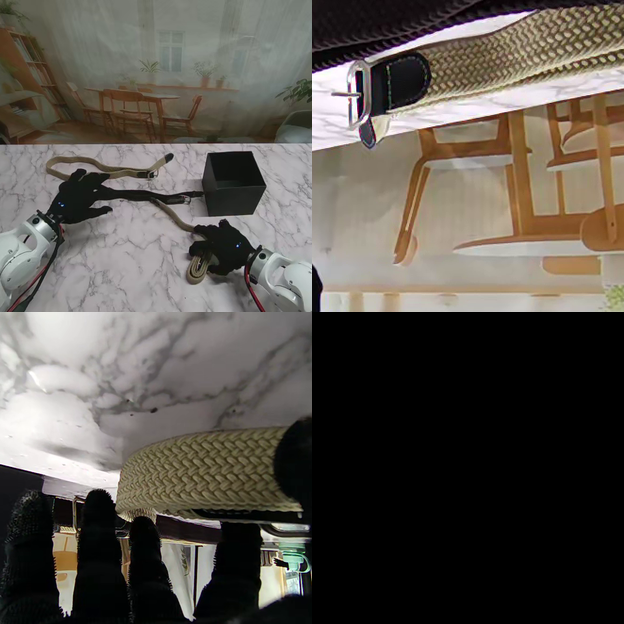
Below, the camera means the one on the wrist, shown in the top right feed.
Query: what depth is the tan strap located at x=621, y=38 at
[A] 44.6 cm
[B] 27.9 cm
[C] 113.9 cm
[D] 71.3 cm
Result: B
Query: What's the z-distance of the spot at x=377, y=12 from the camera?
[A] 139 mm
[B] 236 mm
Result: B
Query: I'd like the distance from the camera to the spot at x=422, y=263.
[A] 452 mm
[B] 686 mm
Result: B
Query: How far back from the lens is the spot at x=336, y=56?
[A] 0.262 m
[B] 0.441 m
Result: A
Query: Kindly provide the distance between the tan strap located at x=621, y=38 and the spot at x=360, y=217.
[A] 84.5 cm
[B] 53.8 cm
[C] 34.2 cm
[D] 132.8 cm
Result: B
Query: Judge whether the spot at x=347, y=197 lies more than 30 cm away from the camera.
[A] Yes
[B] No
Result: A
